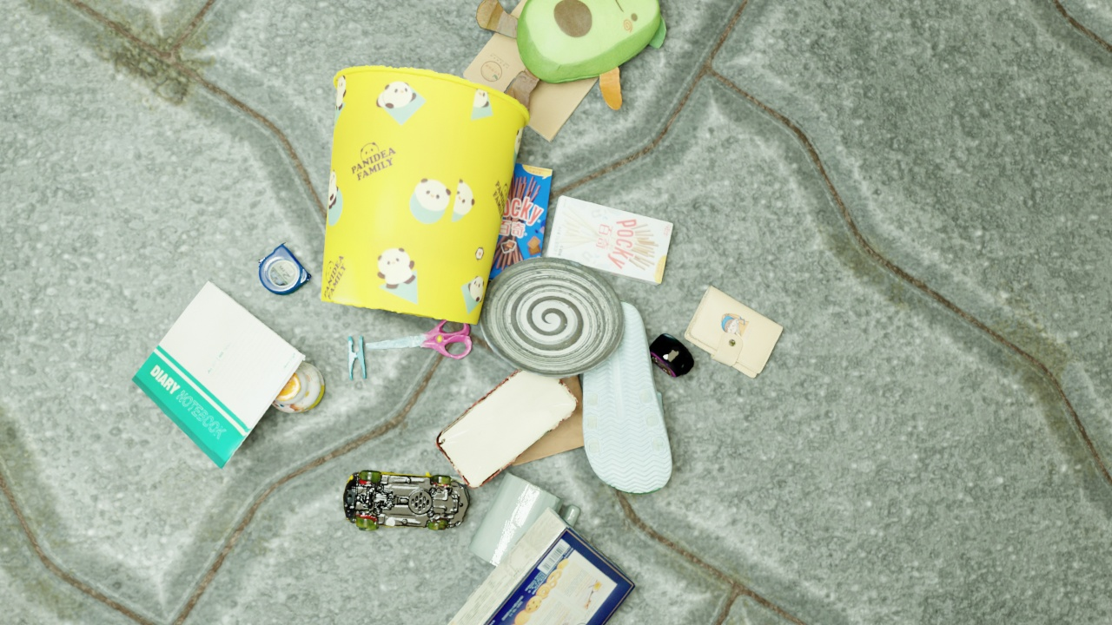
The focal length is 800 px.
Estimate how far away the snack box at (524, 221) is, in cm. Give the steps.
Edges: (517, 163), (492, 279)
True size ≈ 15.4 cm
Size in pixels = √((517 − 492)² + (279 − 163)²) = 119 px
Depth = focal length × true size / size in pixels = 800 × 15.4 / 119 = 103.5 cm
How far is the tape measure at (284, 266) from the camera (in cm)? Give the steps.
Edges: (267, 255), (296, 290)
True size ≈ 5.7 cm
Size in pixels = √((296 − 267)² + (290 − 255)²) = 45 px
Depth = focal length × true size / size in pixels = 800 × 5.7 / 45 = 101.3 cm
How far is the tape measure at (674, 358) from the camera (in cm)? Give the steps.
Edges: (654, 339), (688, 372)
True size ≈ 6.2 cm
Size in pixels = √((688 − 654)² + (372 − 339)²) = 47 px
Depth = focal length × true size / size in pixels = 800 × 6.2 / 47 = 105.5 cm
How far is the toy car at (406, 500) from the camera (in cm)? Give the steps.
Edges: (342, 500), (469, 500)
True size ≈ 15.6 cm
Size in pixels = 469 − 342 = 127 px
Depth = focal length × true size / size in pixels = 800 × 15.6 / 127 = 98.3 cm
